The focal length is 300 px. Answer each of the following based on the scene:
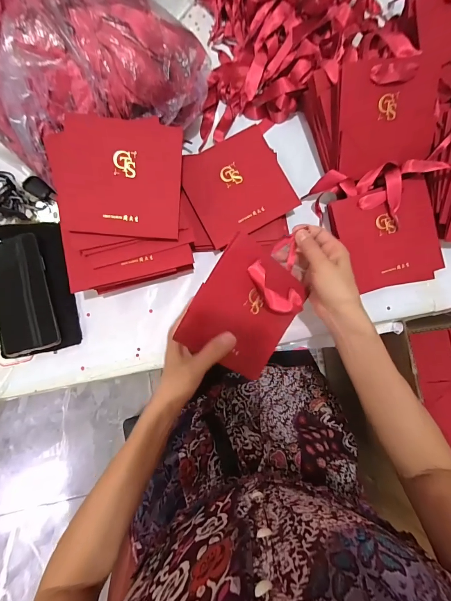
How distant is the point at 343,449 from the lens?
490 millimetres

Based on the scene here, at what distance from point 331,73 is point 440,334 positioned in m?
0.555

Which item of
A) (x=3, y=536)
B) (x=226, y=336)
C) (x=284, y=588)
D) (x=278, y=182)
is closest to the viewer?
(x=284, y=588)

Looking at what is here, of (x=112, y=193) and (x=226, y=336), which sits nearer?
(x=226, y=336)

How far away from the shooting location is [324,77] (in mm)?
410

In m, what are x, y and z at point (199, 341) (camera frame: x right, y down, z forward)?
(-0.029, 0.047, 0.338)

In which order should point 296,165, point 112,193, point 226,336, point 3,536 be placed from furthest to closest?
1. point 3,536
2. point 296,165
3. point 112,193
4. point 226,336

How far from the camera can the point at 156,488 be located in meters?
0.449

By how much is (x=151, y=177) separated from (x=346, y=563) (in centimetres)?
42.3

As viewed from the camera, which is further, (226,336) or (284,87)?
(284,87)

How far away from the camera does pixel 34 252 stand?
433mm

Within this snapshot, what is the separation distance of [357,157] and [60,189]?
0.400 meters

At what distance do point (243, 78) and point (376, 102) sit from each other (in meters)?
0.211

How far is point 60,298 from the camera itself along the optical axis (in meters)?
0.434

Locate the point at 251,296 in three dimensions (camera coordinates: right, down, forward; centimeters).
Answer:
(3.2, -0.5, 35.7)

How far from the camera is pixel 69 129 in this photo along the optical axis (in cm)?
36.1

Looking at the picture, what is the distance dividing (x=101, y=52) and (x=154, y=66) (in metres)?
0.061

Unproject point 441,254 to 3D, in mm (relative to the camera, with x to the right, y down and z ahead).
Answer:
(317, -68, 437)

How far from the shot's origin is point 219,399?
54.1 cm

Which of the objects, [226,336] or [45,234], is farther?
[45,234]

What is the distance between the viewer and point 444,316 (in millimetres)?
480

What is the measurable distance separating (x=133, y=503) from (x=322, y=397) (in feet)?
1.131

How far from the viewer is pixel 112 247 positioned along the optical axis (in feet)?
1.270
